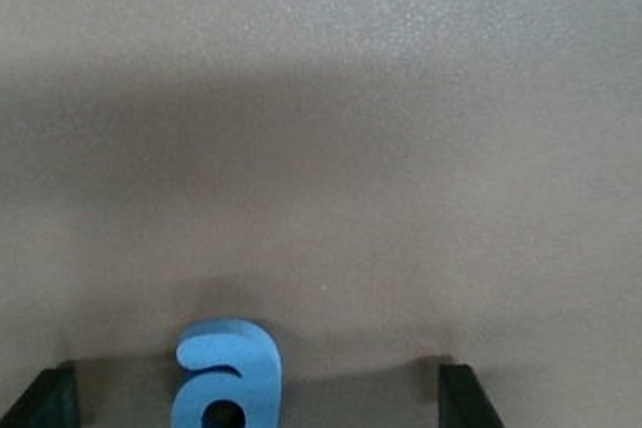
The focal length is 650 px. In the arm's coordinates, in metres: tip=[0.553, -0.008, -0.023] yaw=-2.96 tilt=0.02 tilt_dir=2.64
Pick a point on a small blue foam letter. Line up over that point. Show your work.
Small blue foam letter: at (227, 407)
Where the gripper would land: (257, 382)
Offset right in the picture ≈ -0.007 m
Offset up in the picture ≈ 0.003 m
Picture right, in the arm's axes = (cos(yaw), sin(yaw)) = (cos(-2.96), sin(-2.96)) = (-0.984, -0.181)
Picture up, in the arm's axes = (-sin(yaw), cos(yaw)) = (0.181, -0.984)
Move = offset right · picture right + offset up · picture up = -0.007 · (-0.984, -0.181) + 0.003 · (0.181, -0.984) = (0.007, -0.002) m
Goal = tip + move = (0.553, -0.008) + (0.007, -0.002) = (0.560, -0.010) m
Distance to move = √(0.007² + (-0.002)²) = 0.007 m
Already lined up (within 0.02 m)? 0.007 < 0.02, so yes
